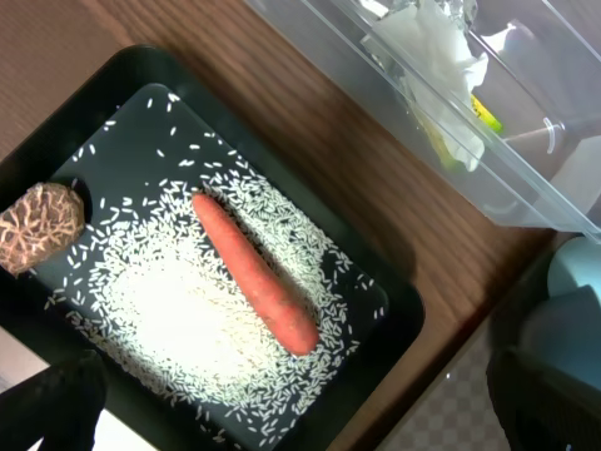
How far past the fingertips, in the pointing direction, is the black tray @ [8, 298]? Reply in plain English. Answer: Roughly 143 millimetres.
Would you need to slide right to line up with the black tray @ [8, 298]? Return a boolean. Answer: false
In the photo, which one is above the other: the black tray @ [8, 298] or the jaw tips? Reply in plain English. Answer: The black tray @ [8, 298] appears above the jaw tips in the photo.
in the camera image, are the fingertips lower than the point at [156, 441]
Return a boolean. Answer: False.
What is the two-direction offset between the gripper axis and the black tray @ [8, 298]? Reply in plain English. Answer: Shift 188 millimetres left and 85 millimetres down.
